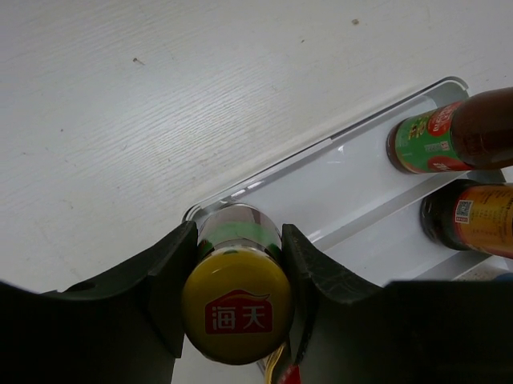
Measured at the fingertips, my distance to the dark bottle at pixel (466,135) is 6.6 inches.
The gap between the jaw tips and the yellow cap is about 2.4 inches.
